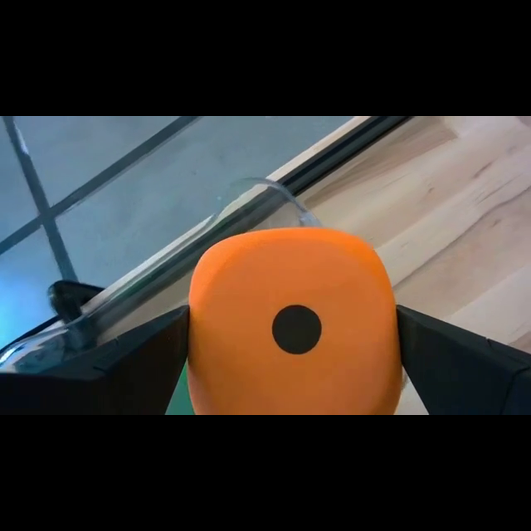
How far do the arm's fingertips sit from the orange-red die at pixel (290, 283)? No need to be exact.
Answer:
2 centimeters
